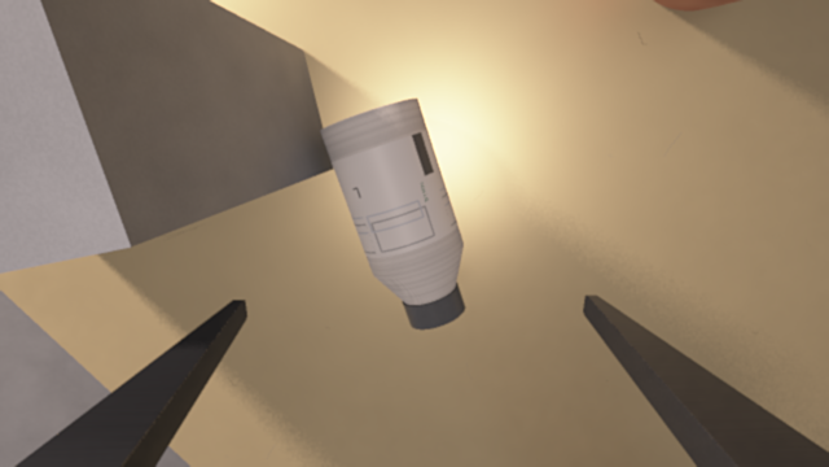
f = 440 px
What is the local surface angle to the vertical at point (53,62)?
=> about 90 degrees
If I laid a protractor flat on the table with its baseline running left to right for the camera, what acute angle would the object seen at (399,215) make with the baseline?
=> about 72 degrees
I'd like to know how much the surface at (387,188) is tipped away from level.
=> about 2 degrees
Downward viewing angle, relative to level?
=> about 76 degrees
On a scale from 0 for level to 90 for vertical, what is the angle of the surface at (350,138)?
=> about 18 degrees
